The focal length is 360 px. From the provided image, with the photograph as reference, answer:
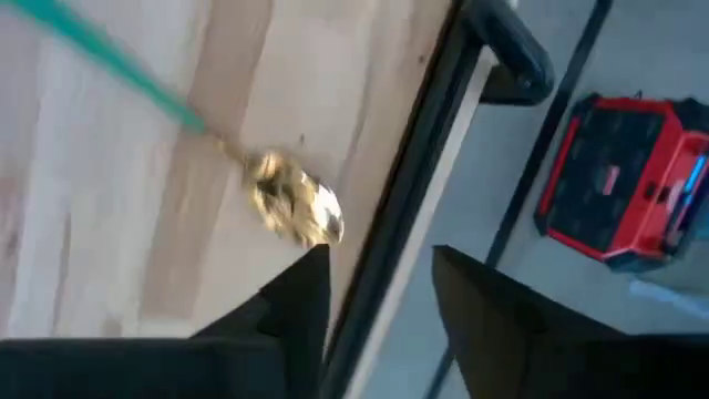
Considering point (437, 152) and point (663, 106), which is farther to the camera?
point (663, 106)

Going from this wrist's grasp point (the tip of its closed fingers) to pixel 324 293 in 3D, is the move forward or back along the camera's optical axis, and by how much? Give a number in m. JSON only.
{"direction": "back", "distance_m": 0.022}

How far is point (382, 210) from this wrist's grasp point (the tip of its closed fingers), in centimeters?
12.9

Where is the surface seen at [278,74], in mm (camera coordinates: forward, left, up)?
(192, 40, 67)

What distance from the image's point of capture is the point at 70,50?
15.9 cm

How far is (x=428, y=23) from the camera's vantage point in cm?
21.0

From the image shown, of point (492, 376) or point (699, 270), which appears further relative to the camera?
point (699, 270)

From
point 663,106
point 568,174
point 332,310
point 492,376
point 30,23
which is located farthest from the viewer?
point 568,174

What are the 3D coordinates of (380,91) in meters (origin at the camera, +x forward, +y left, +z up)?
(0.214, -0.017, 0.065)

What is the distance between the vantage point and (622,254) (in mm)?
1095

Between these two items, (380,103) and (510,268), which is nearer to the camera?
(380,103)

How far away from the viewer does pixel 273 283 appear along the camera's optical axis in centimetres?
7.7

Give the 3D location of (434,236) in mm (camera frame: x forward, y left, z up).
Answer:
(1296, -296, -128)

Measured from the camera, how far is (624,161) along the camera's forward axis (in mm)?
1111

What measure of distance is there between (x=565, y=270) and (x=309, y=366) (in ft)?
5.897

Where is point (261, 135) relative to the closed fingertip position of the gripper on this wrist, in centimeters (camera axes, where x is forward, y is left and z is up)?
(9.0, 6.1, 5.5)

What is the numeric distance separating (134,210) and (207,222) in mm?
37

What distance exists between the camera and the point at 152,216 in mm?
194

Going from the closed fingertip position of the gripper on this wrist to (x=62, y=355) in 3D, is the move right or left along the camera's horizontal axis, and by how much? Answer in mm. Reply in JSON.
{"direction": "left", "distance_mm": 38}

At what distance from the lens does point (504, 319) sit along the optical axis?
6.7cm

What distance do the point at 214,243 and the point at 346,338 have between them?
112 millimetres

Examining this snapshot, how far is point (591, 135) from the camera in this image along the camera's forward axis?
1.224 meters

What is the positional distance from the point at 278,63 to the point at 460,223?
121.4cm

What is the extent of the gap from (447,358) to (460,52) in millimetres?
1550

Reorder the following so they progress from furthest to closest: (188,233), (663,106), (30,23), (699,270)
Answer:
(699,270) > (663,106) > (188,233) > (30,23)

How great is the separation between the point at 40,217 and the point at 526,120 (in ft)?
4.478

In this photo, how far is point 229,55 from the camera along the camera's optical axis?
18.1 cm
